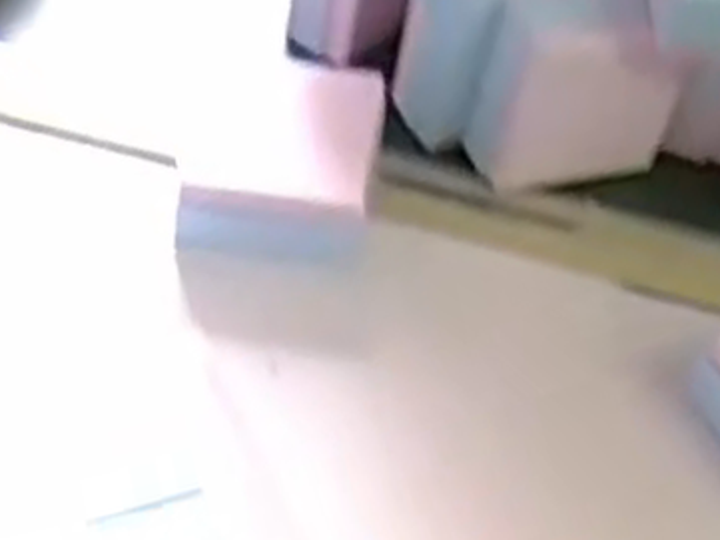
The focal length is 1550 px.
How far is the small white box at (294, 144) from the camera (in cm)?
60.9
